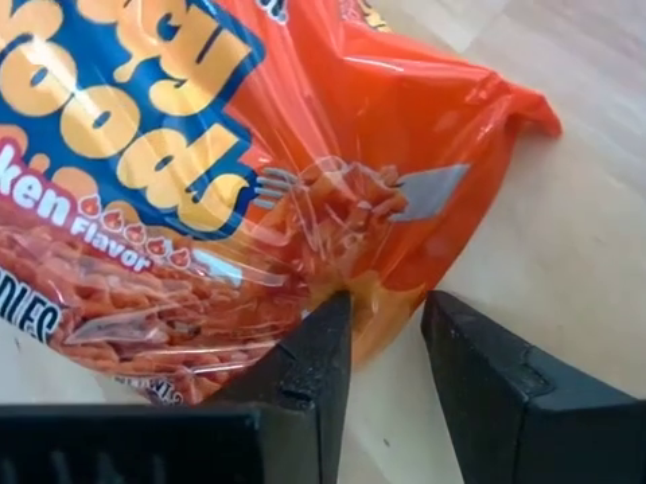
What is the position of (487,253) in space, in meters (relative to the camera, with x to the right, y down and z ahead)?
(0.040, 0.003, 0.106)

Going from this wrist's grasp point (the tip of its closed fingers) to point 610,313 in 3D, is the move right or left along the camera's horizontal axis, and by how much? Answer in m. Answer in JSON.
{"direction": "right", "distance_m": 0.044}

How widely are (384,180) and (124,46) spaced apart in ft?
0.233

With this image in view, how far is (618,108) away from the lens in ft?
0.312

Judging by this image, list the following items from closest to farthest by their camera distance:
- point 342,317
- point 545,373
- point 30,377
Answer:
point 545,373, point 342,317, point 30,377

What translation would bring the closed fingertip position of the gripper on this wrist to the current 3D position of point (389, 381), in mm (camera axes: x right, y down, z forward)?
(-1, 18, 6)

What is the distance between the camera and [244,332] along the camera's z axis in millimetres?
112

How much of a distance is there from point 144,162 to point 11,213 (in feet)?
0.119

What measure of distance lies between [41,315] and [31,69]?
0.196 feet

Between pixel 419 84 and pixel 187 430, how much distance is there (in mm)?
84

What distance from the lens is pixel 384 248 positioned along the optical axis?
10.4 cm

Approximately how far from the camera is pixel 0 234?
11.5 cm

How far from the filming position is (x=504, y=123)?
0.094 metres

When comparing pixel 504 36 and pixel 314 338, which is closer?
pixel 314 338

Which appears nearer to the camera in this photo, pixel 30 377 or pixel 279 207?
pixel 279 207

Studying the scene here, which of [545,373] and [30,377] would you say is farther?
[30,377]

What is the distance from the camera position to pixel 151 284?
0.367ft

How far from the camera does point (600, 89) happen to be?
97mm

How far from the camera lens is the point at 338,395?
81 mm

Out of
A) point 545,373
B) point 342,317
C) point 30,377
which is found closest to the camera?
point 545,373

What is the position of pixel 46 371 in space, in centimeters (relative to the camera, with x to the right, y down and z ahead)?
(-10.6, 5.0, 17.8)

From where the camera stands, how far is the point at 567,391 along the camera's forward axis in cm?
5.9

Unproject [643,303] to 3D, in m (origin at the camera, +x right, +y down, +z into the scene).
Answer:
(0.069, 0.013, 0.090)

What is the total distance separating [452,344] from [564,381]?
2.5cm

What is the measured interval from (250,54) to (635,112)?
89 millimetres

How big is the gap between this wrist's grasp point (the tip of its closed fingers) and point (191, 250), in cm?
5.3

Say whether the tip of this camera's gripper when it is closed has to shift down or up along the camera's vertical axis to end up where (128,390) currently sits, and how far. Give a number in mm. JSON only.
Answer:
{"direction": "down", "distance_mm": 34}
